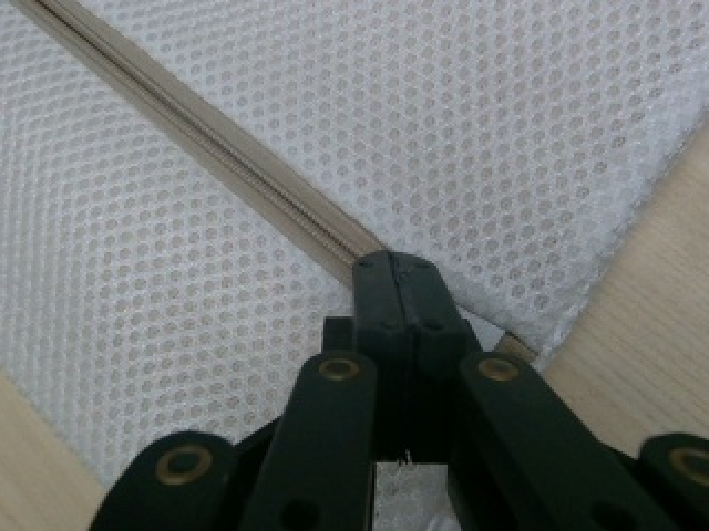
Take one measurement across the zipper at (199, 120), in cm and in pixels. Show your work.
Real size ≈ 1.4 cm
Edges: (179, 145), (212, 106)
Apparent size = √((212 - 179)² + (145 - 106)²) = 51 px
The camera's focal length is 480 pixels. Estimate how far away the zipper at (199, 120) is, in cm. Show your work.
Distance from the camera = focal length · real size / apparent size = 480 · 1.4 / 51 = 13.2 cm
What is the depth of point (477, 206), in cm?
11.3
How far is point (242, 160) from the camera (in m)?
0.126
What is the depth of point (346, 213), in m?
0.119
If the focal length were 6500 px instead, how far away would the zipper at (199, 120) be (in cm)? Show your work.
Distance from the camera = focal length · real size / apparent size = 6500 · 1.4 / 51 = 178.4 cm
